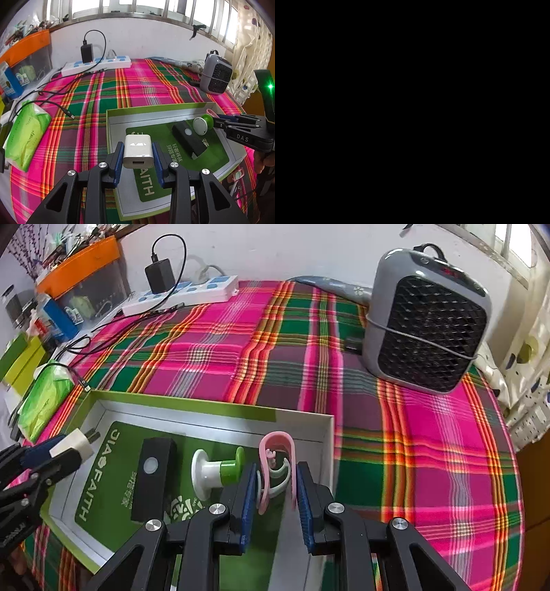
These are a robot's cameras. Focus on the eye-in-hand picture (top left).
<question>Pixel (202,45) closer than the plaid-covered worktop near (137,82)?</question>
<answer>no</answer>
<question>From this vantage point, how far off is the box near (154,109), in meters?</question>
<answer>about 0.171 meters</answer>
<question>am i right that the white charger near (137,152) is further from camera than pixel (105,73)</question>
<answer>no</answer>
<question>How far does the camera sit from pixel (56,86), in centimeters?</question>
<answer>about 25.1 centimeters</answer>
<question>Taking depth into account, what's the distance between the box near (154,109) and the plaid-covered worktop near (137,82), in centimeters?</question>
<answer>about 12.9 centimeters</answer>
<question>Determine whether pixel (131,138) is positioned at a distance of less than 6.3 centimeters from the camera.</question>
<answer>no</answer>
